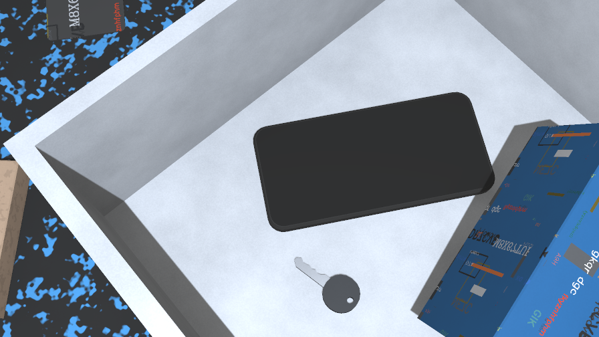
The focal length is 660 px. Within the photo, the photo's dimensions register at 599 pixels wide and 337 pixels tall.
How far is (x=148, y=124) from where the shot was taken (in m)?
0.364

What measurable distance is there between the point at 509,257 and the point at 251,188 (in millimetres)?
167

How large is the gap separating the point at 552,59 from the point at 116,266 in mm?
301

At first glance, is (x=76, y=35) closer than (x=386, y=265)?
No

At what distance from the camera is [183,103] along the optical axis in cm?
37.5

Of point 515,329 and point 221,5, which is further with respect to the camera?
point 221,5

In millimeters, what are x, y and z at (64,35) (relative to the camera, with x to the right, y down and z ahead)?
(-163, -92, 461)

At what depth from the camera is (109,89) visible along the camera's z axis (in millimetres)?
315

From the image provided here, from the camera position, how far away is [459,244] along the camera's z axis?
1.342 ft

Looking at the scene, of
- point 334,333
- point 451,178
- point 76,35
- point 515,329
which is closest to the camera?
point 515,329

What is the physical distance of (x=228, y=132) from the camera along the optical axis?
43.4cm

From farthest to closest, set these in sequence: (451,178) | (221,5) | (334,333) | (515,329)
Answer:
(451,178)
(334,333)
(221,5)
(515,329)

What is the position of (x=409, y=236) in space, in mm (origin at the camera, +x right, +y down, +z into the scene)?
(68, 42, 411)

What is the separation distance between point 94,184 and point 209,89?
0.085 m

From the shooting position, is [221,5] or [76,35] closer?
[221,5]

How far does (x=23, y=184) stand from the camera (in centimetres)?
41.5

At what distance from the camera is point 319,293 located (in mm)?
398

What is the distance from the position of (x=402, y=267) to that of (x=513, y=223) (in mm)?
84

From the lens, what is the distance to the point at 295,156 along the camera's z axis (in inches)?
16.53

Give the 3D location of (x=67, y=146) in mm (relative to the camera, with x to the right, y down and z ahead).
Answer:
(-113, -11, 324)

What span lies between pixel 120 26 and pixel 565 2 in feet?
0.954

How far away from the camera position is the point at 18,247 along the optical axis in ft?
1.346

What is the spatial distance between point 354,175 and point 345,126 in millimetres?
34
